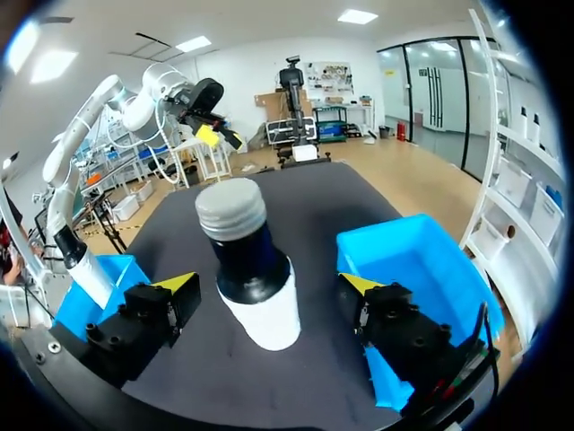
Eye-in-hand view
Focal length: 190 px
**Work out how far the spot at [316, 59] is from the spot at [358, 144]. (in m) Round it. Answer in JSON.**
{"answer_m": 2.2}

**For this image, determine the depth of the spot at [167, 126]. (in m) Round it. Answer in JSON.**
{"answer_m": 0.4}

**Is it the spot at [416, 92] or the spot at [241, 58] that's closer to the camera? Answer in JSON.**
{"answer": "spot at [416, 92]"}

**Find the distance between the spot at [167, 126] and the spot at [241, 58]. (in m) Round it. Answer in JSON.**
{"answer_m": 4.0}

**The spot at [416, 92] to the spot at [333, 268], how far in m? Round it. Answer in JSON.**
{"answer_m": 4.3}

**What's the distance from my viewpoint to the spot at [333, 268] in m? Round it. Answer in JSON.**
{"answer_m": 0.3}

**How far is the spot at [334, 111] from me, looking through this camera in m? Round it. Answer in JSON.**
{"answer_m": 3.7}

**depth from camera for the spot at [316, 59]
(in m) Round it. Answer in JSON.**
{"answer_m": 3.2}

